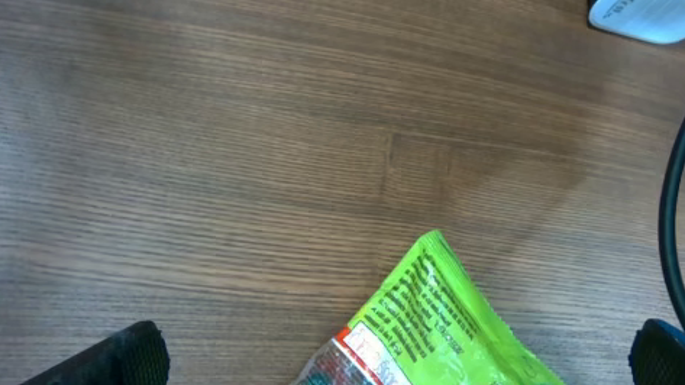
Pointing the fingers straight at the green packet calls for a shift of 1.1 cm to the right and 11.1 cm down.
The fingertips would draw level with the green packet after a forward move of 9.2 cm.
